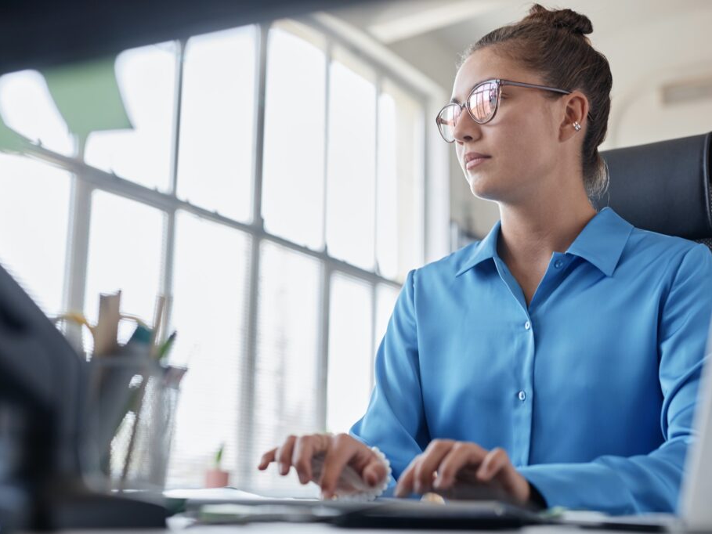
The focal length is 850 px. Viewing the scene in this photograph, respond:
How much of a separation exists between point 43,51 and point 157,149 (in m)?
3.97

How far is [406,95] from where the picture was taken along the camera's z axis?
251 inches

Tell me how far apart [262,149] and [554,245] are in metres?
3.49

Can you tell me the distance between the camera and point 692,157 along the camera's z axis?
1.69 meters

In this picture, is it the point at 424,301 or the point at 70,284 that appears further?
the point at 70,284

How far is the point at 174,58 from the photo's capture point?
4.21 metres

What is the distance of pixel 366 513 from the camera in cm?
57

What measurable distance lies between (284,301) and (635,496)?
4025mm

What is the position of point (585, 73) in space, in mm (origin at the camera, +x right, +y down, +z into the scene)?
(437, -368, 1617)

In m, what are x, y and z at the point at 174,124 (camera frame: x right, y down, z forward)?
(-0.91, -0.71, 4.25)

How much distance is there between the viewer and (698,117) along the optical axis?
20.2 ft

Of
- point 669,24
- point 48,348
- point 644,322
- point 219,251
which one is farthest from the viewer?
point 669,24

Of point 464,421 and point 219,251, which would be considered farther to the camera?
point 219,251

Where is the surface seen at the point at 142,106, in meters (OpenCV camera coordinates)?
(-1.01, -0.76, 4.04)

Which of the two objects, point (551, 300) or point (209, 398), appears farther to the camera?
point (209, 398)

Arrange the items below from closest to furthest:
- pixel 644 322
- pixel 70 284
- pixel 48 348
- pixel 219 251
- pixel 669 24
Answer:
pixel 48 348
pixel 644 322
pixel 70 284
pixel 219 251
pixel 669 24

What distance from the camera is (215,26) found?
0.30 metres

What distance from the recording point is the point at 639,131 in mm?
6302

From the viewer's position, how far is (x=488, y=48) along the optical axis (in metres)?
1.59

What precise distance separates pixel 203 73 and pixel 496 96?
10.5 feet

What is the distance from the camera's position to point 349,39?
18.5 feet

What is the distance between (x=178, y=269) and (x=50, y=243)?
75 centimetres

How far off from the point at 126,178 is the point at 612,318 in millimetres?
3063
